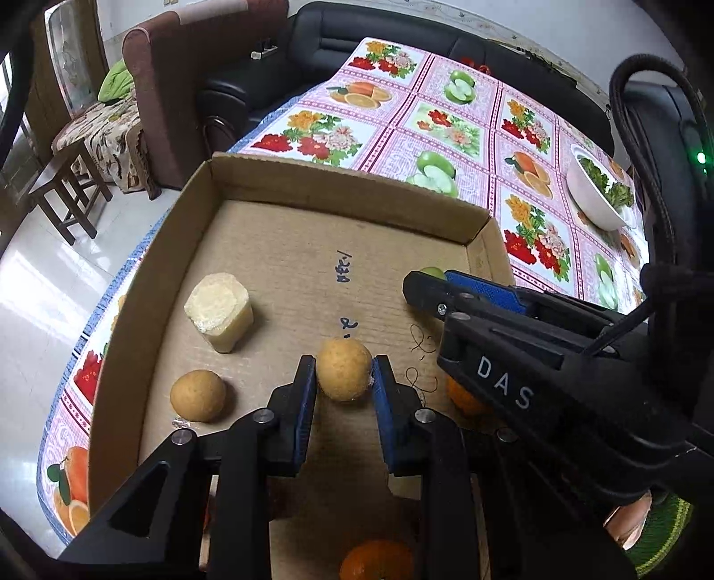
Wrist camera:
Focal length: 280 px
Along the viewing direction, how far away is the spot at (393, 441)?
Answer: Seen from the camera, the spot at (393, 441) lies at a depth of 69 mm.
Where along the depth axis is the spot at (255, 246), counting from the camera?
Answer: Looking through the camera, the spot at (255, 246) is about 168 mm away.
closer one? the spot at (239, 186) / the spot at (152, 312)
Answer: Comparing the spot at (239, 186) with the spot at (152, 312), the nearer to the camera is the spot at (152, 312).
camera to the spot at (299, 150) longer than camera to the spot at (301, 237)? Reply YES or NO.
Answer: YES
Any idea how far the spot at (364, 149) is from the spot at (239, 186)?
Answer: The distance of the spot at (364, 149) from the spot at (239, 186) is about 130 mm.
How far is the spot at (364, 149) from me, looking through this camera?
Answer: The distance from the camera to the spot at (364, 149) is 238 mm.
